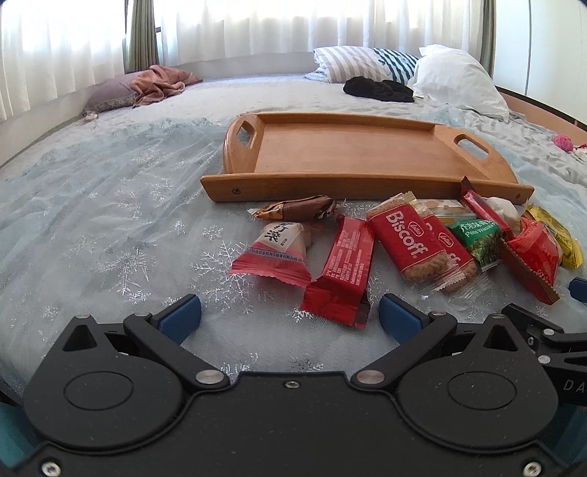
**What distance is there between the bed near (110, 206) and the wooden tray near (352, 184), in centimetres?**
24.1 centimeters

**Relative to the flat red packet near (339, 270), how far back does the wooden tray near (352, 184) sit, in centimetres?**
8.2 centimeters

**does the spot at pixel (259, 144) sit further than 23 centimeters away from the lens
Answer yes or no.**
yes

